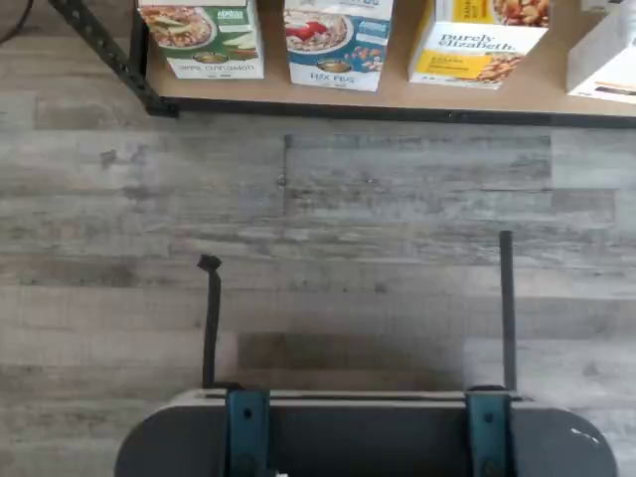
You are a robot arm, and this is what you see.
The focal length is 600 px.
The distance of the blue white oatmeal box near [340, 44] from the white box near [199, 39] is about 17.5 cm.
